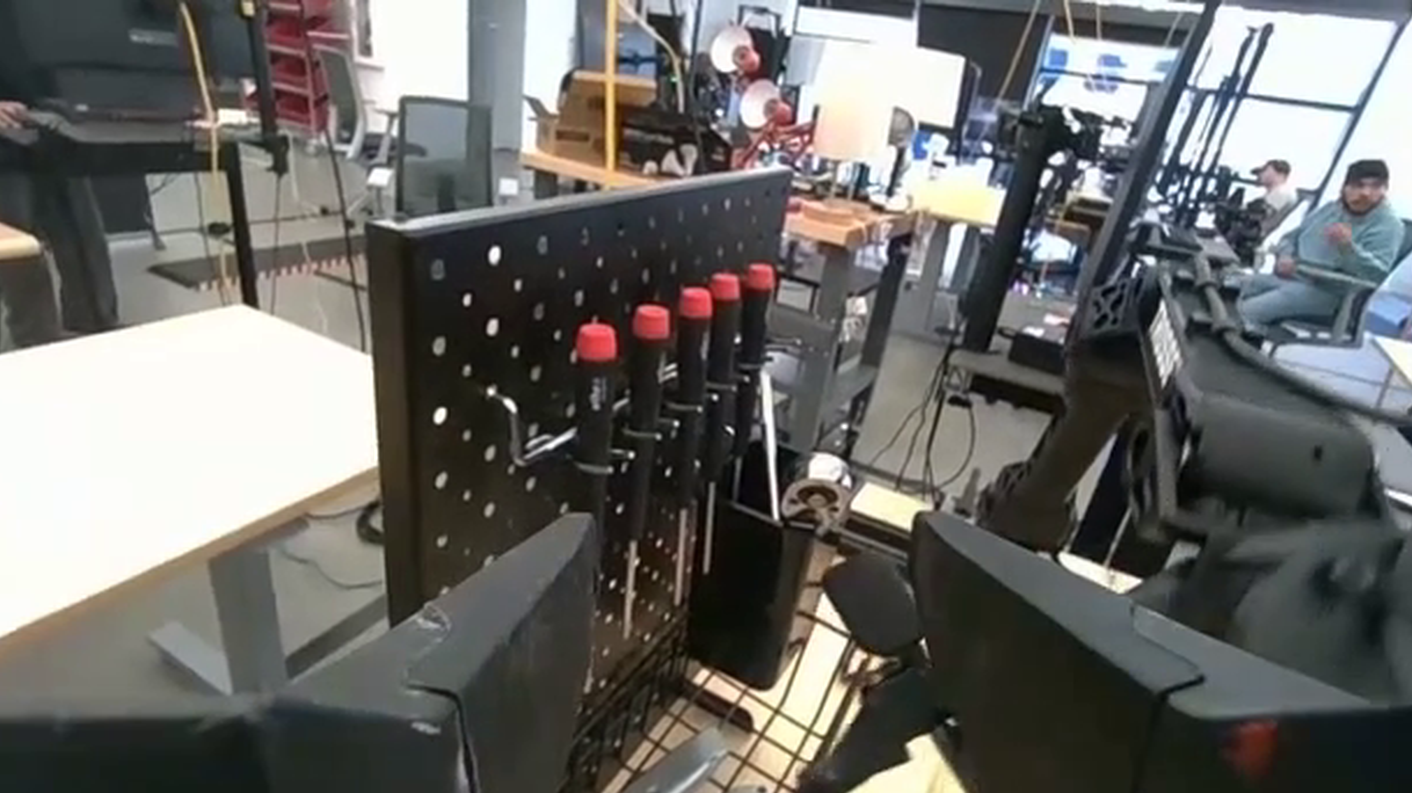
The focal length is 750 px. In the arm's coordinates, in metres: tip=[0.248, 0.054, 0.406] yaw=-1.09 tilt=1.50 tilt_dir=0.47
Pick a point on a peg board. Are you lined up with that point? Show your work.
Peg board: at (490, 279)
Going straight down, the gripper lands: below the picture
Gap right in the picture ≈ -0.077 m
Gap up in the picture ≈ 0.154 m
Picture right, in the arm's axes = (cos(yaw), sin(yaw)) = (cos(-1.09), sin(-1.09)) = (0.462, -0.887)
Picture up, in the arm's axes = (-sin(yaw), cos(yaw)) = (0.887, 0.462)
Move = gap right × picture right + gap up × picture up = -0.077 × (0.462, -0.887) + 0.154 × (0.887, 0.462) = (0.101, 0.139) m
Target = tip + move = (0.248, 0.054) + (0.101, 0.139) = (0.349, 0.193) m
Distance to move = √(0.101² + 0.139²) = 0.172 m
Lined up (within 0.02 m)? 0.172 ≥ 0.02, so no
